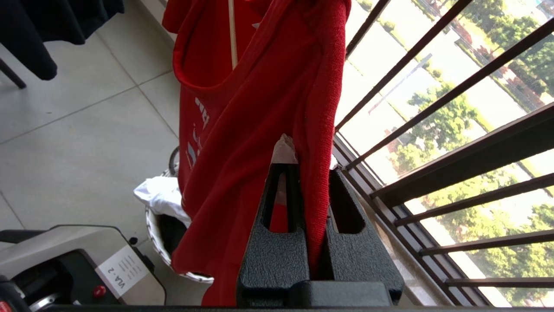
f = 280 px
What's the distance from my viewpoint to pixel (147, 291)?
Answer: About 0.662 m.
